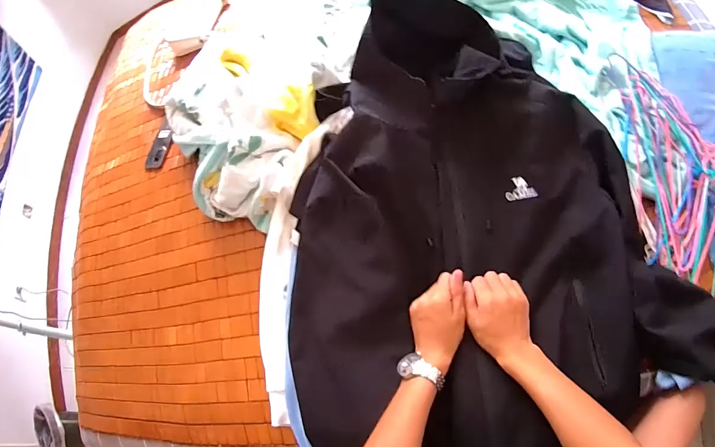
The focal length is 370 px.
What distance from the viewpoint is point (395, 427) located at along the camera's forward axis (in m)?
0.383

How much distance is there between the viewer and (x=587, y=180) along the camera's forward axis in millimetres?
490

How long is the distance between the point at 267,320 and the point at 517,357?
1.334ft

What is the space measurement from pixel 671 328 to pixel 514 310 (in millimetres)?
261

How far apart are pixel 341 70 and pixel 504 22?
1.243 ft

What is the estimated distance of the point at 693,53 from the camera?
0.517m

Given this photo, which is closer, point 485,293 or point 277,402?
point 485,293

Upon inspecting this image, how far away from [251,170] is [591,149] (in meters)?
0.588

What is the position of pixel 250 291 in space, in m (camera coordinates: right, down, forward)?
(-0.205, 0.126, 0.670)

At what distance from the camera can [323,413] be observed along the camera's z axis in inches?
20.05

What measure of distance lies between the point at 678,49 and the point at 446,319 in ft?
2.663

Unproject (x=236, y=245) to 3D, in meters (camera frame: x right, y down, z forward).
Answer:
(-0.243, 0.043, 0.710)

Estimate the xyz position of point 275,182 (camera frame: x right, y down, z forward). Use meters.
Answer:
(-0.149, -0.073, 0.653)

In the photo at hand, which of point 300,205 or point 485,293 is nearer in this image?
point 485,293

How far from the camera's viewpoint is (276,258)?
634 millimetres

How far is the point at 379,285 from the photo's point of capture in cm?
52.9

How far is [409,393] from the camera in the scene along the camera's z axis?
1.394ft

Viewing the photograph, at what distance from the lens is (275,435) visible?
22.03 inches

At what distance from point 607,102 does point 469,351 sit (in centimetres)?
54.0

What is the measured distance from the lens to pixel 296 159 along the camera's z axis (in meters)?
0.666
